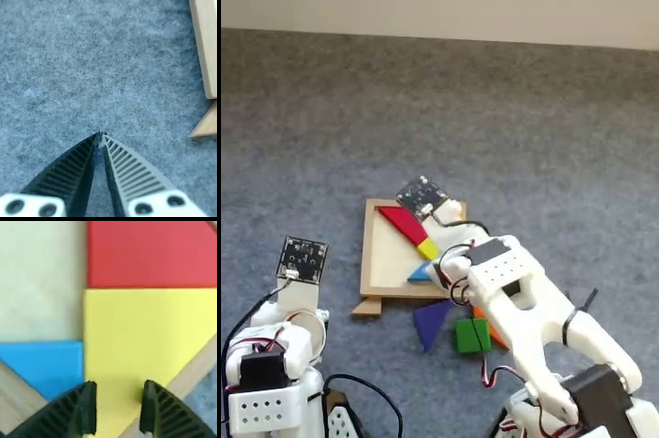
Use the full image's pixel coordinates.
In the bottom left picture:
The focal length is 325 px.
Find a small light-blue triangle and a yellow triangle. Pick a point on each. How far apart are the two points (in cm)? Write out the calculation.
Small light-blue triangle: pixel (40, 363), depth ≈ 12.3 cm
Yellow triangle: pixel (145, 338), depth ≈ 12.7 cm
Offset in the image plane ≈ 4.1 cm
Depth offset = 12.7 - 12.3 = 0.4 cm
Distance = √(offset in the image plane² + depth offset²) = √(4.1² + 0.4²) = 4.1 cm
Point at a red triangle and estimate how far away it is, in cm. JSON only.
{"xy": [156, 237], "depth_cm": 12.4}
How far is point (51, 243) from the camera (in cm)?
12.4
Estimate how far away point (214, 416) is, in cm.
14.2
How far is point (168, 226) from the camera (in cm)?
12.4
